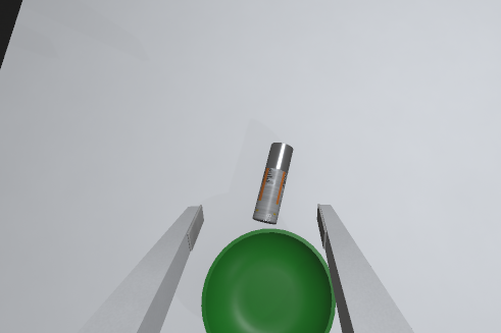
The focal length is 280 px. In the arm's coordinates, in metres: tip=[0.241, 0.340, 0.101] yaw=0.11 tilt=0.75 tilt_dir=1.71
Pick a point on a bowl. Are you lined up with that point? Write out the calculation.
Bowl: at (268, 302)
Spot straight below the gripper: (270, 229)
Error right in the picture: about 0.000 m
Error up in the picture: about -0.057 m
Picture right, in the arm's axes = (cos(yaw), sin(yaw)) = (cos(0.11), sin(0.11)) = (0.994, 0.110)
Picture up, in the arm's axes = (-sin(yaw), cos(yaw)) = (-0.110, 0.994)
Move = error right * picture right + error up * picture up = 0.000 * (0.994, 0.110) + (-0.057) * (-0.110, 0.994) = (0.006, -0.057) m
New position = tip + move = (0.241, 0.340) + (0.006, -0.057) = (0.247, 0.283) m
Length of the move = sqrt(0.006^2 + (-0.057)^2) = 0.057 m
Lined up (within 0.02 m)? 0.057 >= 0.02, so no
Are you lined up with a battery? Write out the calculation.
Battery: at (272, 183)
Spot straight below the gripper: (270, 229)
Error right in the picture: about 0.004 m
Error up in the picture: about 0.037 m
Picture right, in the arm's axes = (cos(yaw), sin(yaw)) = (cos(0.11), sin(0.11)) = (0.994, 0.110)
Picture up, in the arm's axes = (-sin(yaw), cos(yaw)) = (-0.110, 0.994)
Move = error right * picture right + error up * picture up = 0.004 * (0.994, 0.110) + 0.037 * (-0.110, 0.994) = (0.000, 0.037) m
New position = tip + move = (0.241, 0.340) + (0.000, 0.037) = (0.241, 0.377) m
Length of the move = sqrt(0.000^2 + 0.037^2) = 0.037 m
Lined up (within 0.02 m)? 0.037 >= 0.02, so no
